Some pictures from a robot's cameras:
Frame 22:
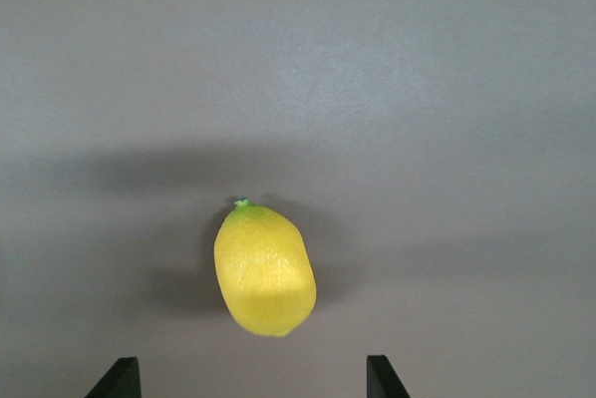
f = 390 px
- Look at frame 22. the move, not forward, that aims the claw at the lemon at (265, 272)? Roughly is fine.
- right by 0.00 meters; up by 0.02 meters
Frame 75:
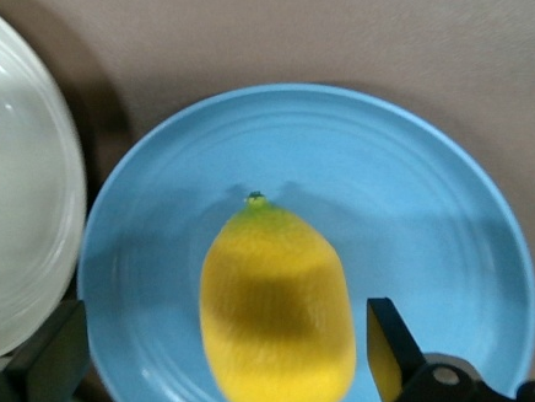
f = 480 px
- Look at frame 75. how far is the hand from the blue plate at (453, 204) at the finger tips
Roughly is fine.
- ~0.11 meters
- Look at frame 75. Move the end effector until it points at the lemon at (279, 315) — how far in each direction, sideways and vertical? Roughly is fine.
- right by 0.02 meters; down by 0.00 meters
